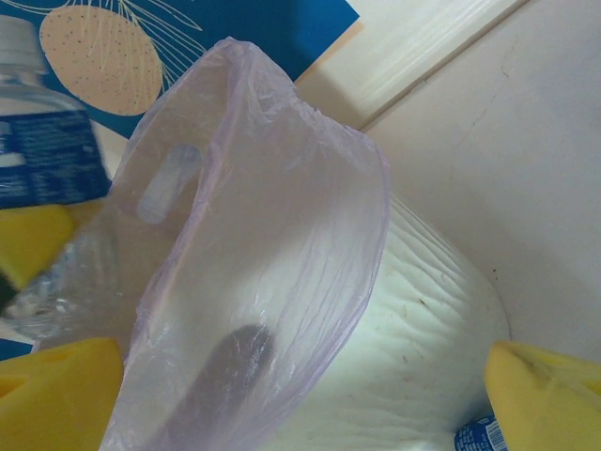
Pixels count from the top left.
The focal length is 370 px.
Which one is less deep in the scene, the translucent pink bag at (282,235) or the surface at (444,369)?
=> The translucent pink bag at (282,235)
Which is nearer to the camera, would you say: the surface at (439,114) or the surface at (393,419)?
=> The surface at (393,419)
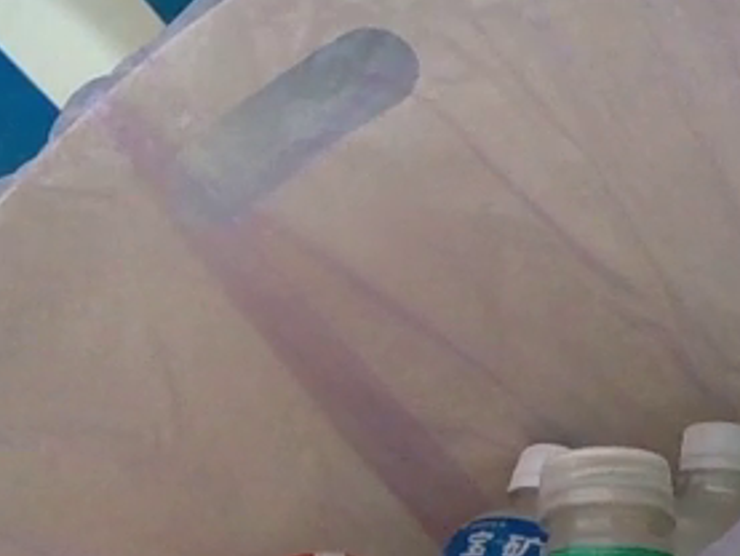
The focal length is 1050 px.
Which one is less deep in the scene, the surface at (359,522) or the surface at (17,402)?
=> The surface at (17,402)
